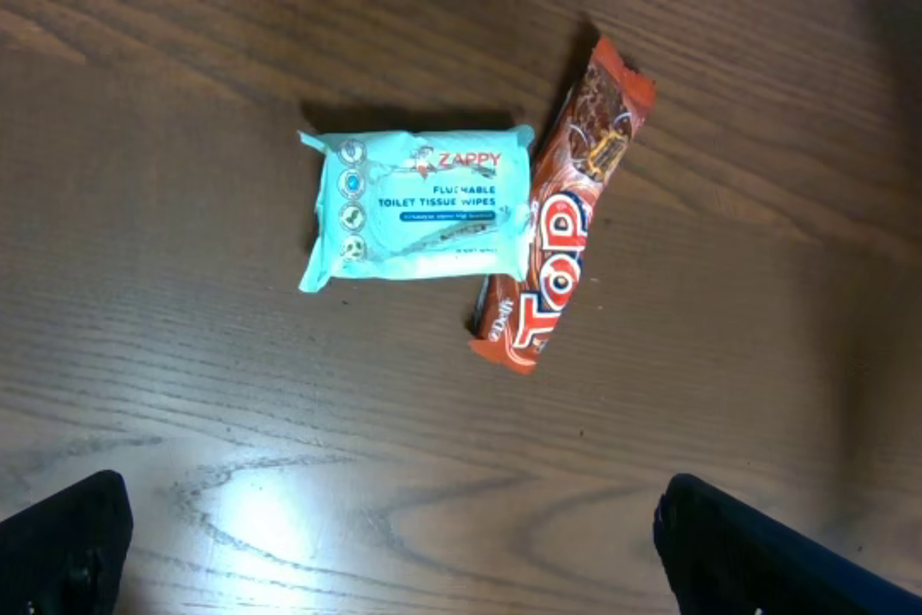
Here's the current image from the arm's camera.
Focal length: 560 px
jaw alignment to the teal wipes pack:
Right by 0.018 metres and up by 0.003 metres
